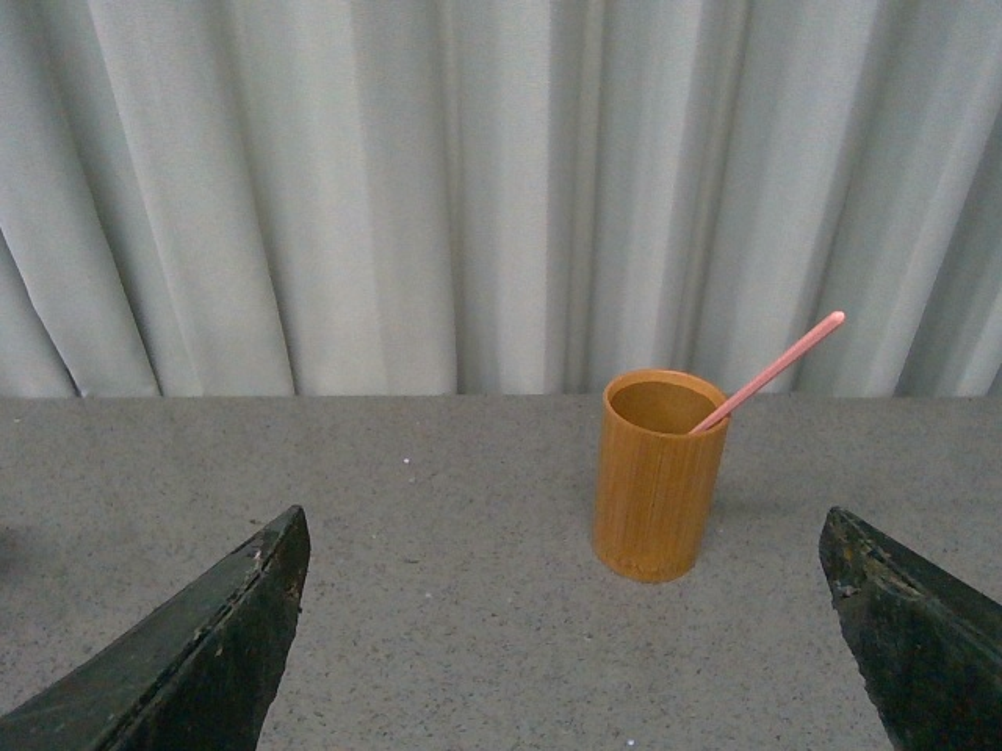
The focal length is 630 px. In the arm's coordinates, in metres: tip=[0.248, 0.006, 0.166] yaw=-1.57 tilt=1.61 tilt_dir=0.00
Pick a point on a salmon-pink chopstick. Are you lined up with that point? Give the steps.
Salmon-pink chopstick: at (836, 319)
Going straight down, the gripper lands: below the image
Offset right in the image ~ 0.166 m
Offset up in the image ~ 0.226 m
Image right, in the arm's axes = (cos(yaw), sin(yaw)) = (cos(-1.57), sin(-1.57)) = (0.001, -1.000)
Image up, in the arm's axes = (-sin(yaw), cos(yaw)) = (1.000, 0.001)
Move = offset right * image right + offset up * image up = 0.166 * (0.001, -1.000) + 0.226 * (1.000, 0.001) = (0.226, -0.166) m
Goal = tip + move = (0.248, 0.006) + (0.226, -0.166) = (0.474, -0.160) m
Length of the move = sqrt(0.226**2 + (-0.166)**2) = 0.280 m
Lined up (within 0.02 m)? 0.280 >= 0.02, so no
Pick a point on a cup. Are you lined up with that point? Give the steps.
Cup: at (655, 468)
Going straight down, the gripper lands: below the image
Offset right in the image ~ 0.082 m
Offset up in the image ~ 0.238 m
Image right, in the arm's axes = (cos(yaw), sin(yaw)) = (cos(-1.57), sin(-1.57)) = (0.001, -1.000)
Image up, in the arm's axes = (-sin(yaw), cos(yaw)) = (1.000, 0.001)
Move = offset right * image right + offset up * image up = 0.082 * (0.001, -1.000) + 0.238 * (1.000, 0.001) = (0.238, -0.082) m
Goal = tip + move = (0.248, 0.006) + (0.238, -0.082) = (0.486, -0.076) m
Length of the move = sqrt(0.238**2 + (-0.082)**2) = 0.252 m
Lined up (within 0.02 m)? 0.252 >= 0.02, so no
